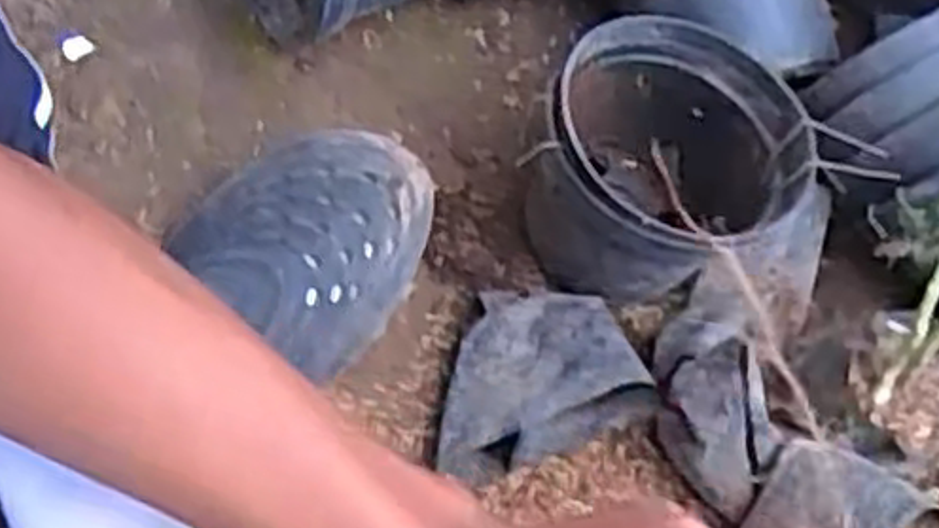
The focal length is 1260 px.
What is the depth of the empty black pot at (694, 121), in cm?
65.7
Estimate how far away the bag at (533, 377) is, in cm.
62.1
